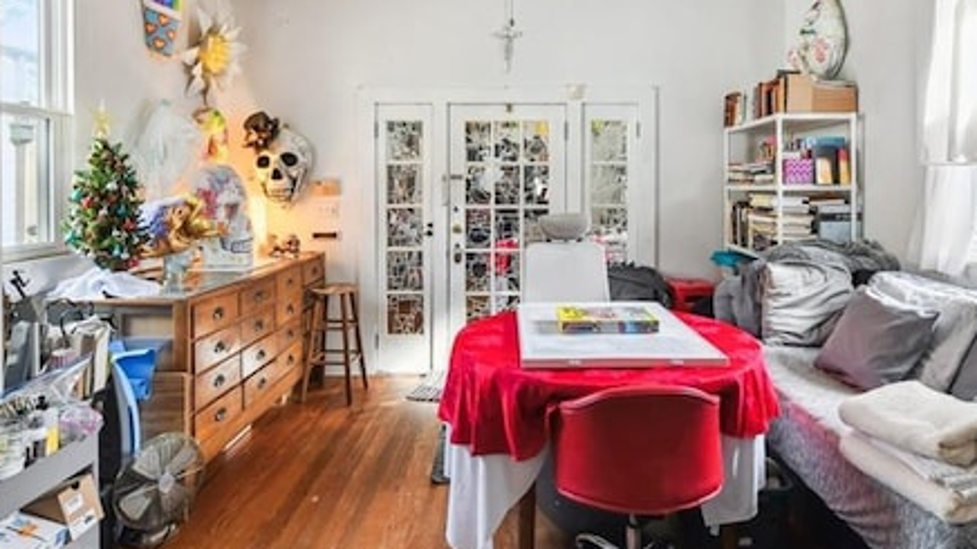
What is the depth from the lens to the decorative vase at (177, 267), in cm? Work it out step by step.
Edges: (183, 248), (177, 293)
True size parallel to the image plane ≈ 21.4 cm
Size in pixels = √((183 - 177)² + (293 - 248)²) = 45 px
Focal length ≈ 650 px
Depth = focal length × true size / size in pixels = 650 × 21.4 / 45 = 309.1 cm
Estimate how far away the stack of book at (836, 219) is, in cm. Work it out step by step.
Edges: (810, 221), (861, 221)
True size parallel to the image plane ≈ 28.5 cm
Size in pixels = 861 - 810 = 51 px
Depth = focal length × true size / size in pixels = 650 × 28.5 / 51 = 363.2 cm
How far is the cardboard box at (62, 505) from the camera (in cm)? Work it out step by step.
Edges: (27, 514), (93, 472)
True size parallel to the image plane ≈ 20.0 cm
Size in pixels = √((93 - 27)² + (514 - 472)²) = 78 px
Depth = focal length × true size / size in pixels = 650 × 20.0 / 78 = 166.7 cm
